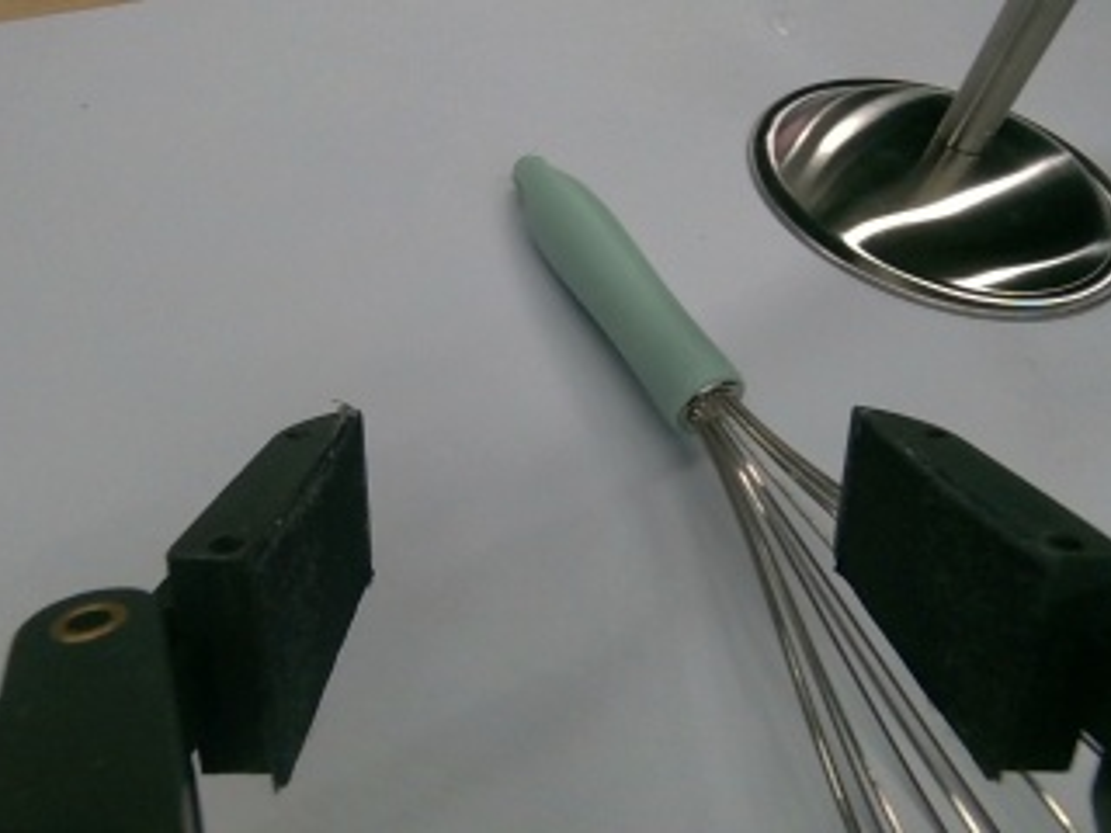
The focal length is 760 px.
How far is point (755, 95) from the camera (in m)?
0.327
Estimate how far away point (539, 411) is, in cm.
21.4
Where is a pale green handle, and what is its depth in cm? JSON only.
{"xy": [678, 362], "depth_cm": 19.3}
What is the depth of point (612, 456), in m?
0.206
